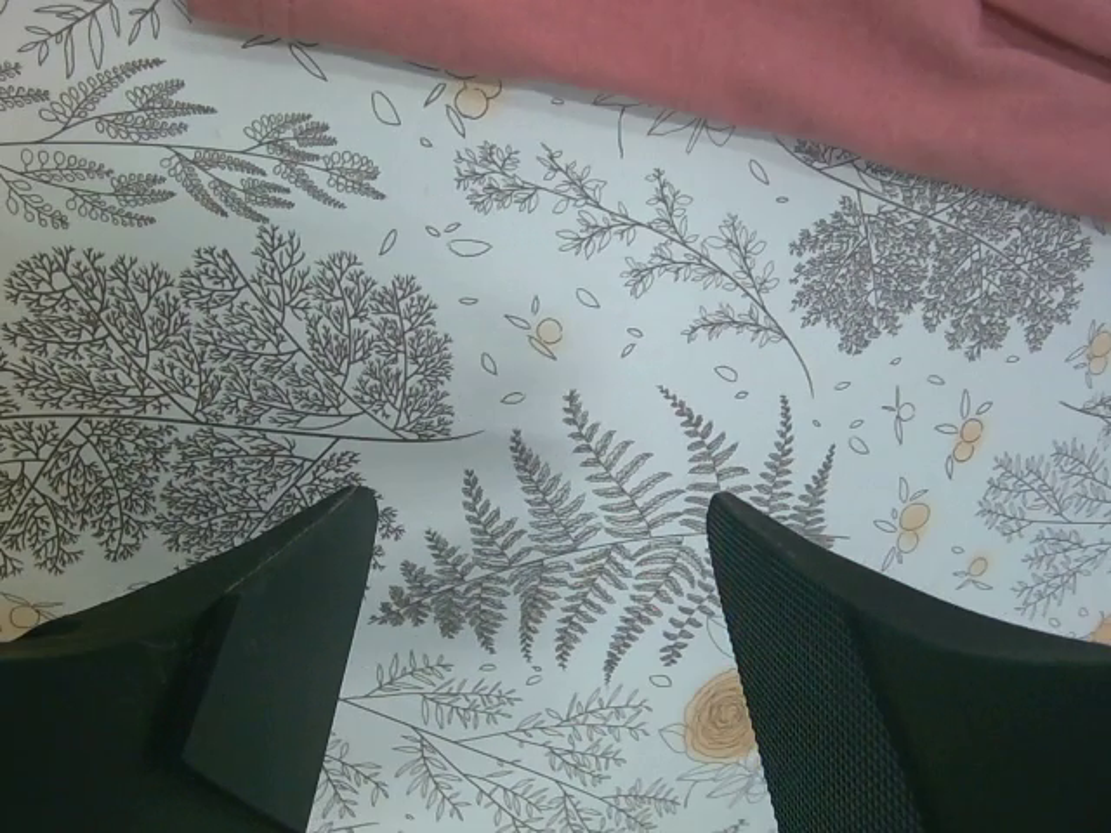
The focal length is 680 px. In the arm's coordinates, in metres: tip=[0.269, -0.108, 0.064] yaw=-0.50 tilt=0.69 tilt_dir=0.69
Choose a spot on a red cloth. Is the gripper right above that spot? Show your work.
Red cloth: at (974, 94)
Where the gripper would land: (487, 445)
Offset right in the picture: about 0.132 m
Offset up in the picture: about 0.097 m
Picture right, in the arm's axes = (cos(yaw), sin(yaw)) = (cos(-0.50), sin(-0.50)) = (0.878, -0.479)
Picture up, in the arm's axes = (-sin(yaw), cos(yaw)) = (0.479, 0.878)
Move = offset right * picture right + offset up * picture up = 0.132 * (0.878, -0.479) + 0.097 * (0.479, 0.878) = (0.162, 0.022) m
New position = tip + move = (0.269, -0.108) + (0.162, 0.022) = (0.431, -0.086) m
Distance to move = sqrt(0.162^2 + 0.022^2) = 0.163 m
Lined up (within 0.02 m)? 0.163 >= 0.02, so no
